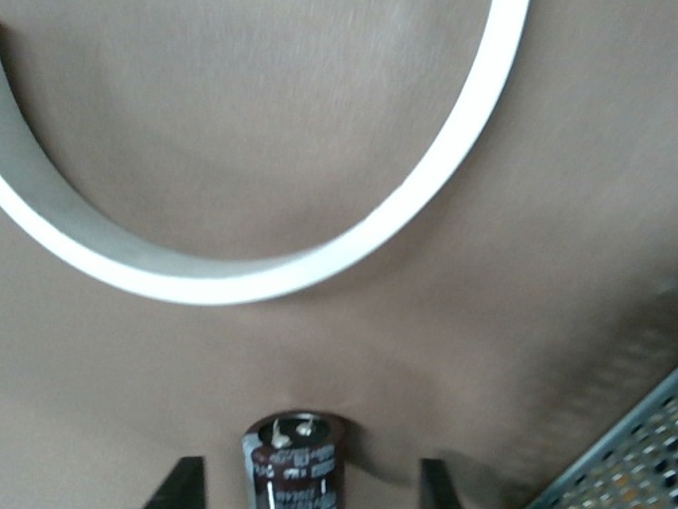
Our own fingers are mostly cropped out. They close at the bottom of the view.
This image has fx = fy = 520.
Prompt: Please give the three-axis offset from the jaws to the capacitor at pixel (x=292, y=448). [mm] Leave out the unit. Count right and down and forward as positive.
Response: (-4, -22, -14)

